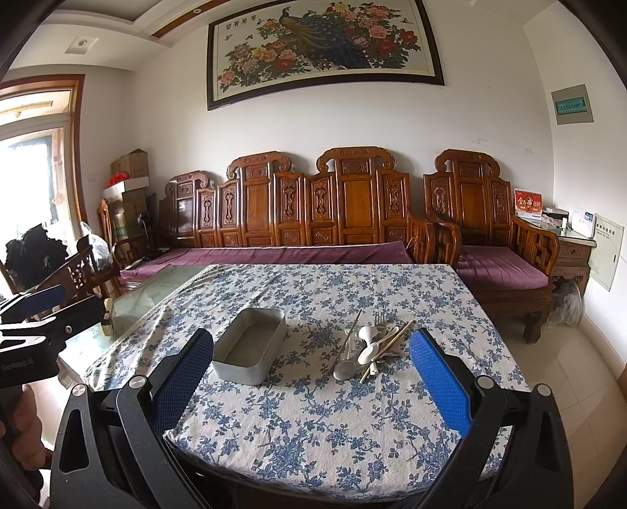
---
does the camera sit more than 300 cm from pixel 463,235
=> No
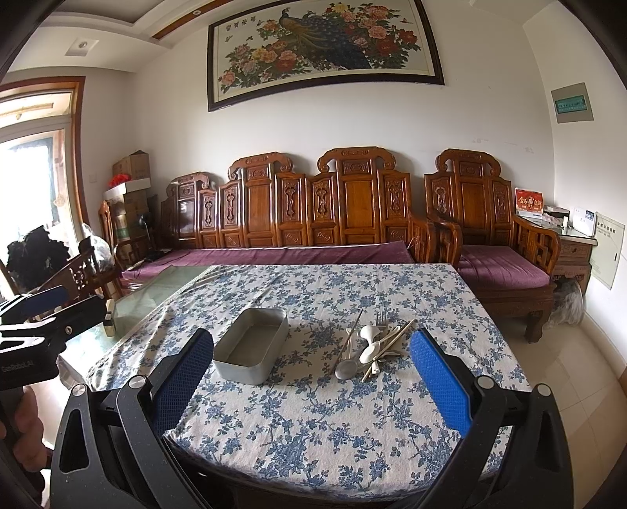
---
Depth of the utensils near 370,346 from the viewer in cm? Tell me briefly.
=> Around 48.6 cm.
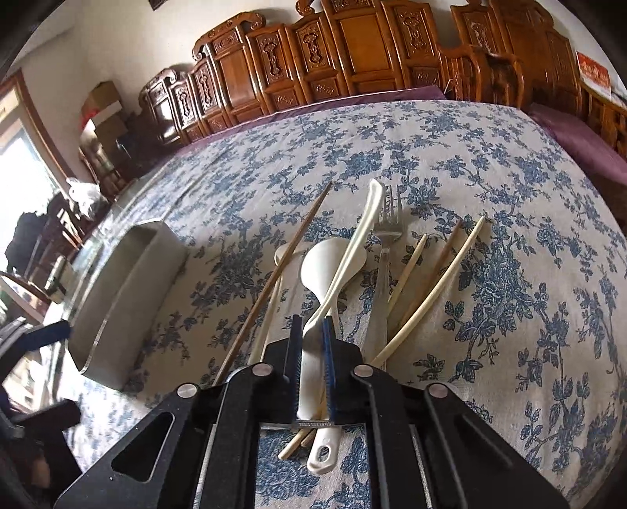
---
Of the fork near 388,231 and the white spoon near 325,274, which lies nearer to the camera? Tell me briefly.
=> The closer one is the white spoon.
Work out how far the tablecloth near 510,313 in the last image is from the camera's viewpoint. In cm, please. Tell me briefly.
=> About 12.2 cm.
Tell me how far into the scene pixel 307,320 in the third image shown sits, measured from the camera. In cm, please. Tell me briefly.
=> 17.3 cm.
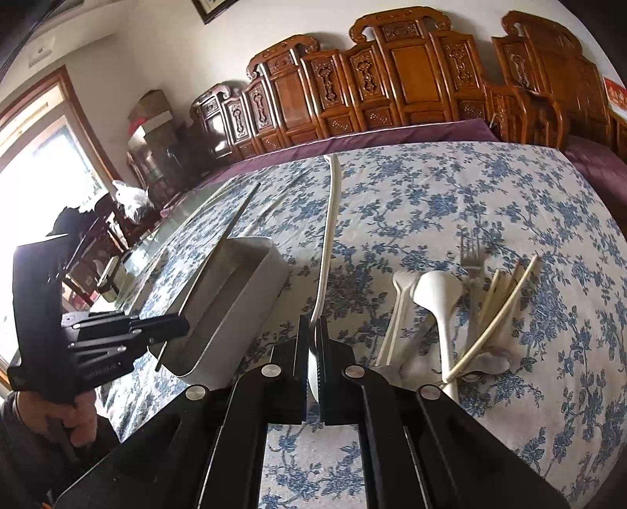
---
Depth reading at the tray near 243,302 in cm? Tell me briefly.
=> Somewhere near 25.5 cm.
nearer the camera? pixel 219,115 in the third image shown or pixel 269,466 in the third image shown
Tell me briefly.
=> It's pixel 269,466 in the third image shown.
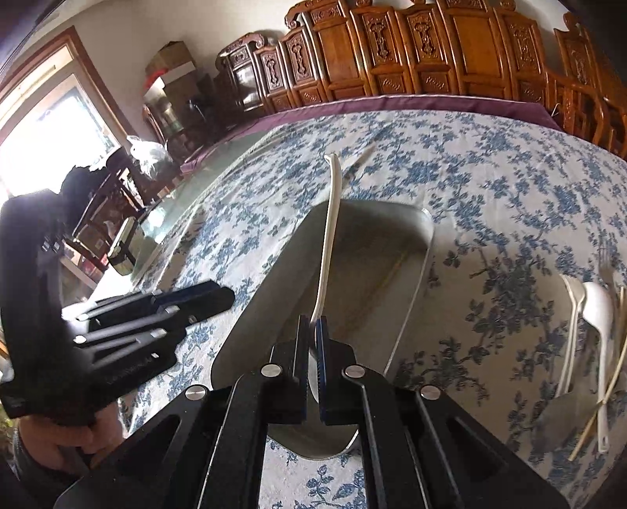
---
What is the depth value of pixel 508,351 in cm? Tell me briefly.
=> Approximately 13.7 cm.
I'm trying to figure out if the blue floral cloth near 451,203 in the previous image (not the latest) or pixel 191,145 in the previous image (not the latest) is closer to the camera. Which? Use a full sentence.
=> The blue floral cloth near 451,203 in the previous image (not the latest) sits closer.
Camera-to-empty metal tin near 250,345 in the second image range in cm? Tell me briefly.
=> Approximately 55.3 cm.
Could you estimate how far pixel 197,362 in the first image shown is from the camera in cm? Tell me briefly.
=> The depth is 9.5 cm.
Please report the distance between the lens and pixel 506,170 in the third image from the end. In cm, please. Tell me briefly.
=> I'd say 20.0 cm.
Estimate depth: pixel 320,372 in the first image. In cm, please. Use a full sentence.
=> The camera is 45.6 cm from pixel 320,372 in the first image.
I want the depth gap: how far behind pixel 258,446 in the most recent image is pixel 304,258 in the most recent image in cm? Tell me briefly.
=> It's 18.9 cm farther away.
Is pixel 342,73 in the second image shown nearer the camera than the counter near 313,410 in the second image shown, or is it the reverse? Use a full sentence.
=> The counter near 313,410 in the second image shown is closer.
